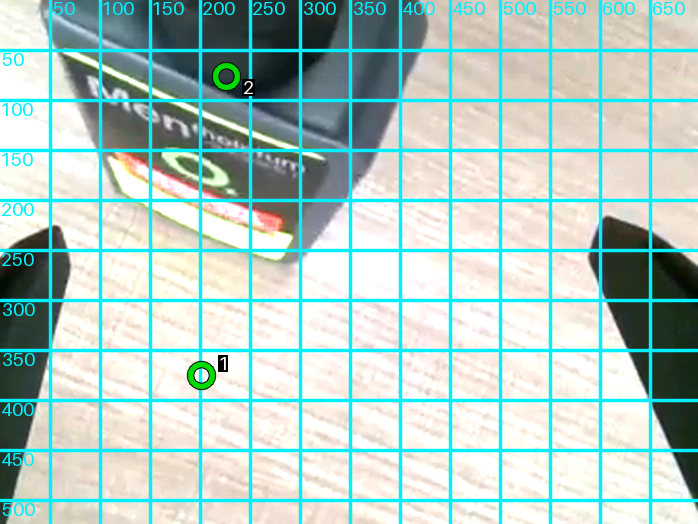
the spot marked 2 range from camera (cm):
11.5
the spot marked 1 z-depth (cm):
19.8
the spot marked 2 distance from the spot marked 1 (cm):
10.9
